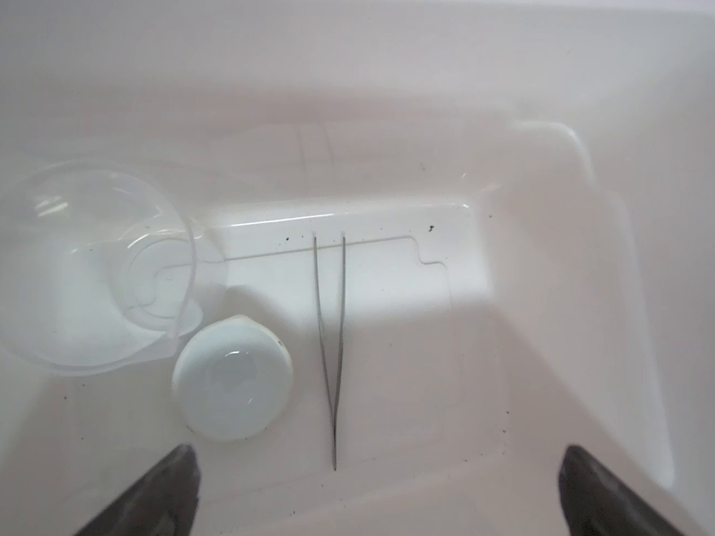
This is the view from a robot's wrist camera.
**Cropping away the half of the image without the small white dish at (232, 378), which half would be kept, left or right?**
Left.

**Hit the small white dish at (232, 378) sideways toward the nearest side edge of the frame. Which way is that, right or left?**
Left.

